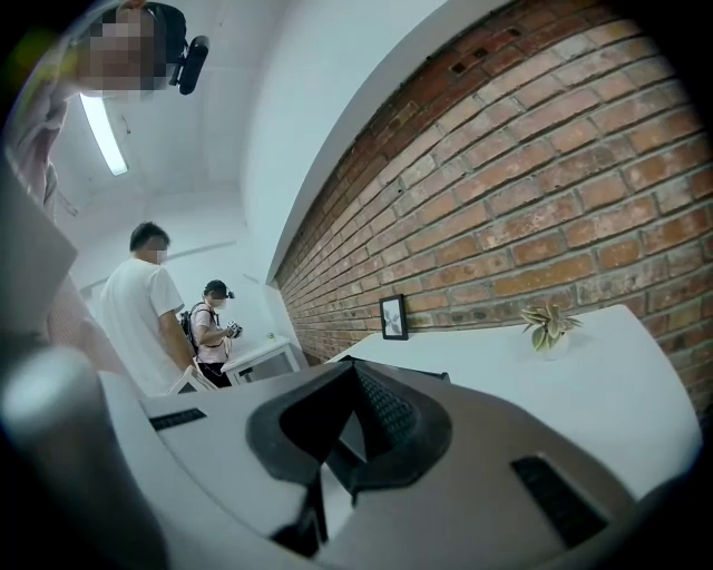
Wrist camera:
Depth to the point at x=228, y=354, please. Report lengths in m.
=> 1.25
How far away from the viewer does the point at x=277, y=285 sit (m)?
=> 2.05
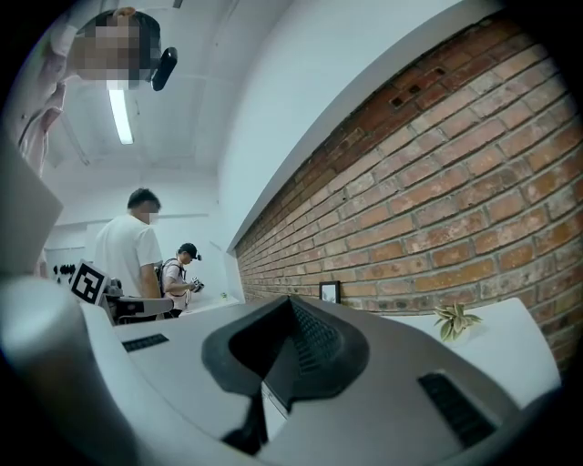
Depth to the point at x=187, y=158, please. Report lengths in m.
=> 1.97
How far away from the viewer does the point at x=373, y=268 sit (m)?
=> 0.41
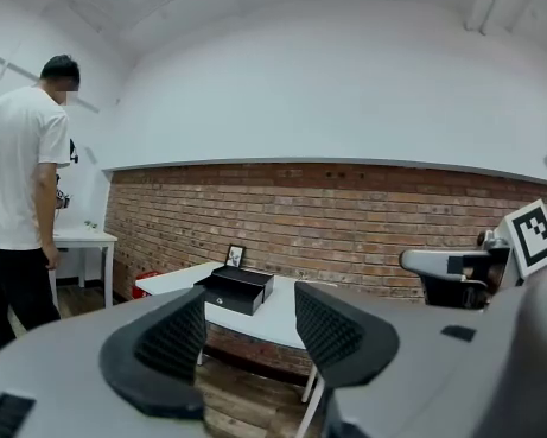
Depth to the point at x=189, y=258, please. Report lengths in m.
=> 1.23
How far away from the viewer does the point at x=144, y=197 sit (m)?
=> 1.39
